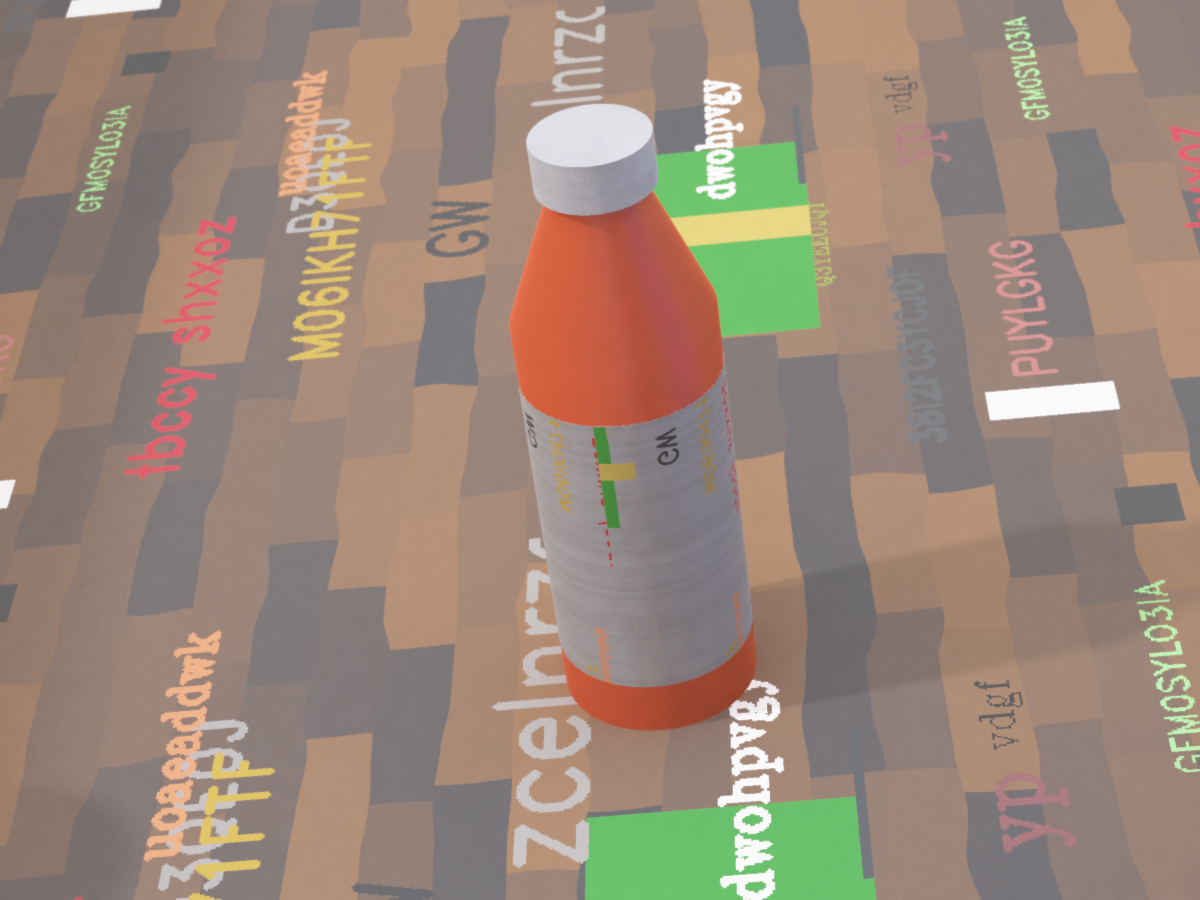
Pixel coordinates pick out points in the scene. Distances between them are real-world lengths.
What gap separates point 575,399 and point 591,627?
0.238 feet

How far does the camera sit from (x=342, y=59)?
42.32 inches

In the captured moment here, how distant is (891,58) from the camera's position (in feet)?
3.361

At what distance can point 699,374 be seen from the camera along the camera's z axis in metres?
0.686

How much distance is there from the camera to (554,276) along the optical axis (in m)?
0.673

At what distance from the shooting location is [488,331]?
2.975 ft

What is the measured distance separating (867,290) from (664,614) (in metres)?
0.216

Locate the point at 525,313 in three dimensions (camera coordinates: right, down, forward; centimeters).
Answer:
(-1.8, -3.3, 68.4)

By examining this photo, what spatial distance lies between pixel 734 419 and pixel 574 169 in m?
0.209

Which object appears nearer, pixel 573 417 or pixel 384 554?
pixel 573 417

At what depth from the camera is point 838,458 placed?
0.828m

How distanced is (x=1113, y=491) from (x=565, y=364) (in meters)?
0.200

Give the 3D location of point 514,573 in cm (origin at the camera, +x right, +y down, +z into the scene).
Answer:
(-2.4, 3.5, 80.2)

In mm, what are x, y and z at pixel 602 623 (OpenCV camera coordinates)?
(1, 44, 722)

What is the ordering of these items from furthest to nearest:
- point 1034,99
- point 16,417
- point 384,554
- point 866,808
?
point 1034,99 → point 16,417 → point 384,554 → point 866,808

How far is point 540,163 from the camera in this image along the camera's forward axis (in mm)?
660

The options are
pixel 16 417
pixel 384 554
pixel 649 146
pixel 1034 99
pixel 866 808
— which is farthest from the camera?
pixel 1034 99

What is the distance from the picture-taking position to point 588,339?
67.3cm

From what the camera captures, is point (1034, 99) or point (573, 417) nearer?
point (573, 417)

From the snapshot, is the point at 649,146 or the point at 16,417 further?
the point at 16,417

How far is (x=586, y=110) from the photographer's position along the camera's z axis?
0.676 metres

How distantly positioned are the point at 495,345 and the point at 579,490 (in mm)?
208

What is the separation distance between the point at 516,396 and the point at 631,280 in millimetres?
209
